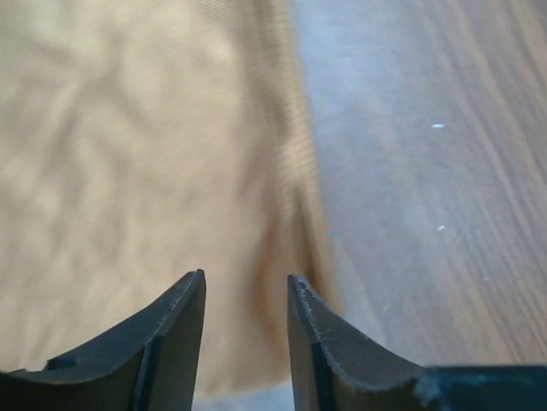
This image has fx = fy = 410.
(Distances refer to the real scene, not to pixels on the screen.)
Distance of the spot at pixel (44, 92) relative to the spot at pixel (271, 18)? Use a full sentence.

The vector from the spot at pixel (271, 18) to the spot at pixel (44, 92) has a length of 11 centimetres.

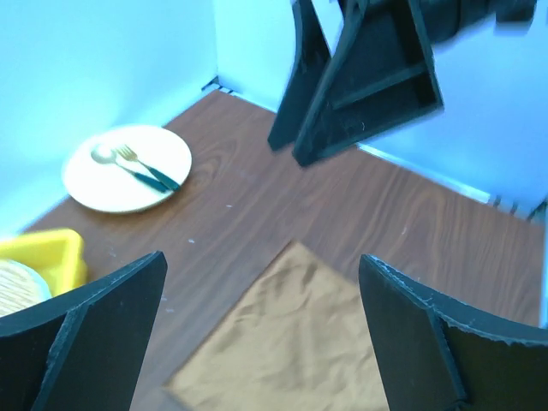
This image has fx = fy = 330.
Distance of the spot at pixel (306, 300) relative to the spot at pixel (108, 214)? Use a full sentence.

The vector from the spot at pixel (108, 214) to the spot at pixel (306, 300) has a length of 33 centimetres.

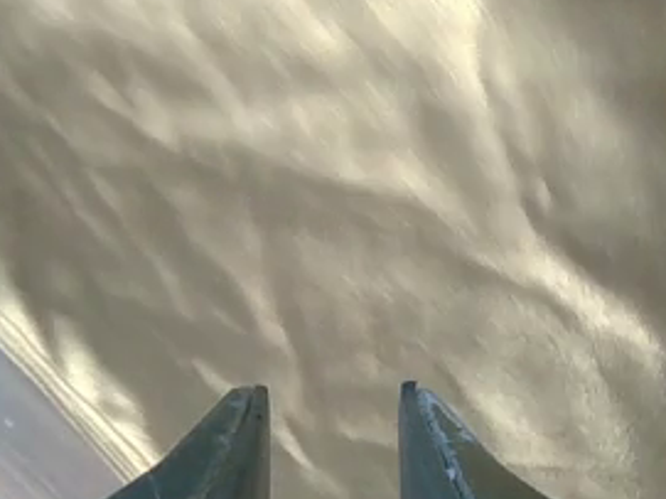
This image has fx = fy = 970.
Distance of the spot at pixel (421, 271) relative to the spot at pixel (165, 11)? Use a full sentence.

The vector from the spot at pixel (165, 11) to the spot at pixel (421, 271) has a length of 8 centimetres.

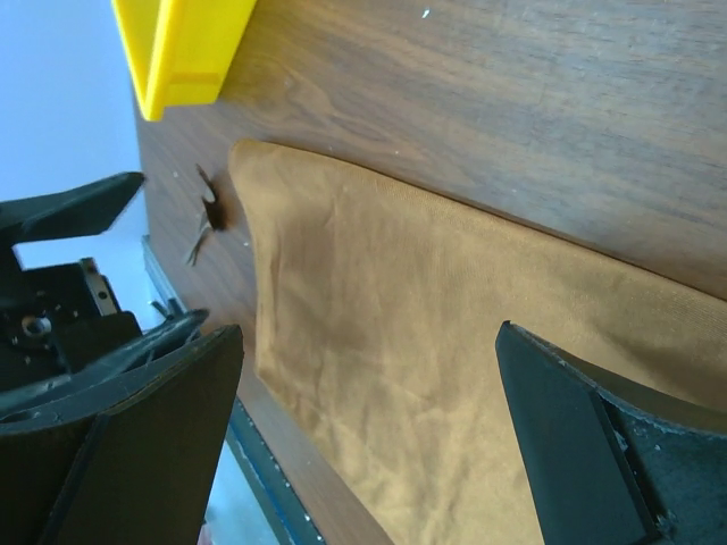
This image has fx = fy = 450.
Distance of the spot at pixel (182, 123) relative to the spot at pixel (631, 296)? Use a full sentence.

The vector from the spot at pixel (631, 296) to the spot at pixel (182, 123) has a length of 51 centimetres.

